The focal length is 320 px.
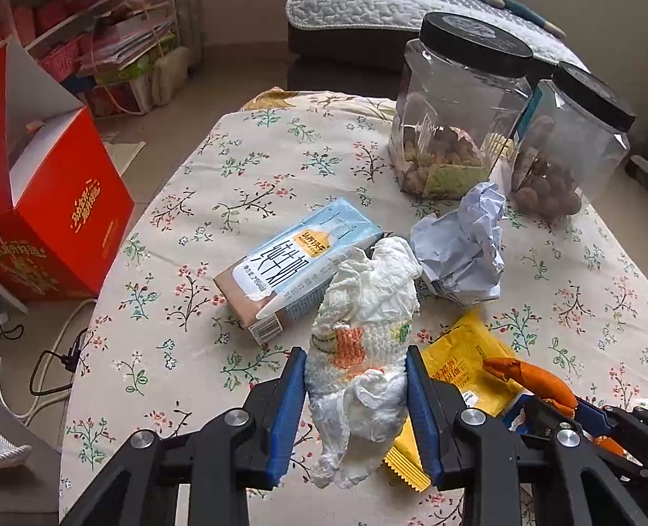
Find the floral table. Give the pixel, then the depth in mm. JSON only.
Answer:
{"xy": [178, 224], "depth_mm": 284}

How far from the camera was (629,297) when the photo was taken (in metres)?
0.237

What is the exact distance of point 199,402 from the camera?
0.198 m

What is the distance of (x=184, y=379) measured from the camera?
0.677 feet

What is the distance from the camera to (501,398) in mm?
189

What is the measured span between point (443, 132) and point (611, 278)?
0.821 ft

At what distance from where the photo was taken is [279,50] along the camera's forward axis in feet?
3.231

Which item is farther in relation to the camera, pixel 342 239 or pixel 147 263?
pixel 147 263

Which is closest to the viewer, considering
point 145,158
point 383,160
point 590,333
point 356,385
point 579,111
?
point 356,385

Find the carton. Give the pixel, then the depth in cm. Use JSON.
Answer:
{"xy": [299, 266], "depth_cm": 21.6}

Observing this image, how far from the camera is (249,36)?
0.955 metres

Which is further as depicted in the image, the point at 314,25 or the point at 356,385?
the point at 314,25

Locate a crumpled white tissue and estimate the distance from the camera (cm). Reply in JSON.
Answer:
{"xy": [367, 329], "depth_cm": 9.9}

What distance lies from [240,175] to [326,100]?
0.148 meters

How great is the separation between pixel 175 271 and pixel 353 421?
21.6 centimetres

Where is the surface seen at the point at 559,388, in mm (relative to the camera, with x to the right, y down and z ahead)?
(152, 81, 158)

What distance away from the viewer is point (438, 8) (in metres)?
0.383

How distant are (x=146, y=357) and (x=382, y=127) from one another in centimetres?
33.0

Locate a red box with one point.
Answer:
[47, 214]

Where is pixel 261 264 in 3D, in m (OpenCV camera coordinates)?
(-0.043, 0.001, 0.219)

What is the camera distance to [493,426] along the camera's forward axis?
6.5 centimetres
